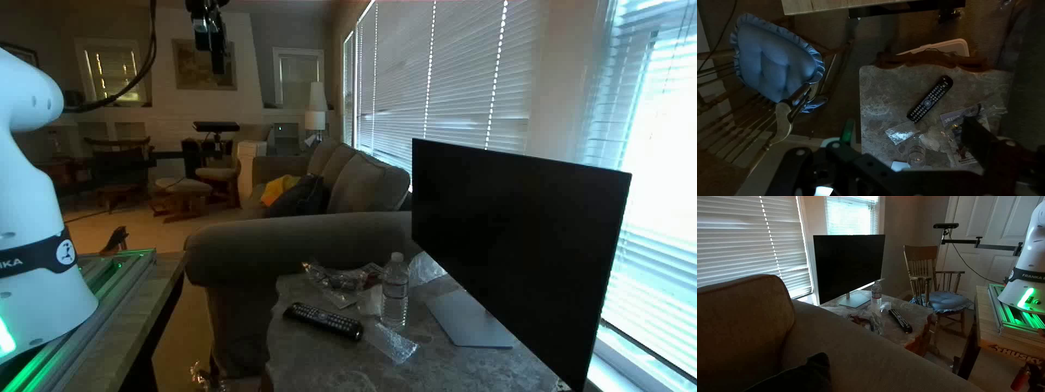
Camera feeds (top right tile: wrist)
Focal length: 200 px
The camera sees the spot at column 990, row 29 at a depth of 106.7 centimeters.
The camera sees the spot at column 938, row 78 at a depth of 71.8 centimeters.
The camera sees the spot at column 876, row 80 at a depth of 78.1 centimeters.
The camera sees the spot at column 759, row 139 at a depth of 103.0 centimeters.
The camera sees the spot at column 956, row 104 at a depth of 73.2 centimeters.
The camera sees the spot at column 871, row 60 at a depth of 131.3 centimeters.
